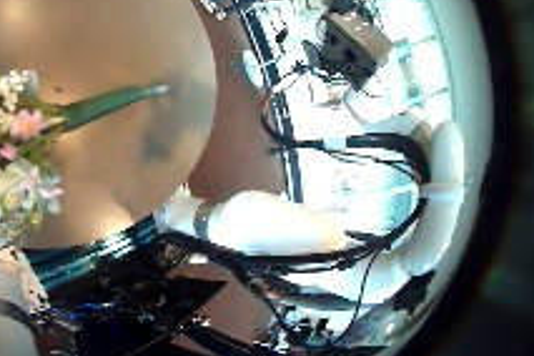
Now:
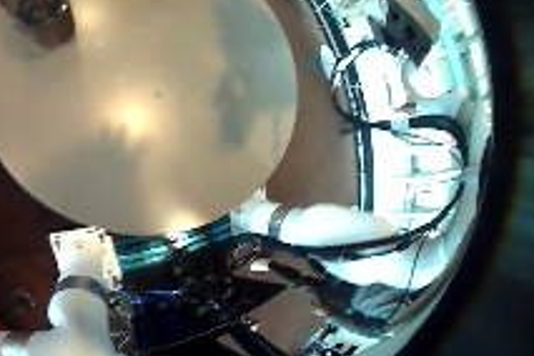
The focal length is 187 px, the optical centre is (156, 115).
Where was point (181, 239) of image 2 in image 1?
[105, 246]
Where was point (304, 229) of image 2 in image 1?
[230, 226]
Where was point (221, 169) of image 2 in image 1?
[137, 169]
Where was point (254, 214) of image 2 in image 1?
[178, 211]
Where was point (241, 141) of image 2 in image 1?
[158, 139]
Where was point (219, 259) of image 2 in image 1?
[149, 261]
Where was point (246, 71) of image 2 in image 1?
[164, 68]
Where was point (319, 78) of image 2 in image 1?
[240, 81]
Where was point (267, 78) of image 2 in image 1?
[184, 76]
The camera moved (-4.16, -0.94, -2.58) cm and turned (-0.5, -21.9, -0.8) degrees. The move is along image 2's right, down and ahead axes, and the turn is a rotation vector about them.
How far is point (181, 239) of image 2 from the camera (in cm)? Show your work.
Same point in image 1: (105, 246)
Lens distortion: too large to triangulate
Depth by eye: about 42.6 cm
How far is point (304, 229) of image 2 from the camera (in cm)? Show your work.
Same point in image 1: (230, 226)
Lens distortion: too large to triangulate
Depth by eye: about 25.7 cm
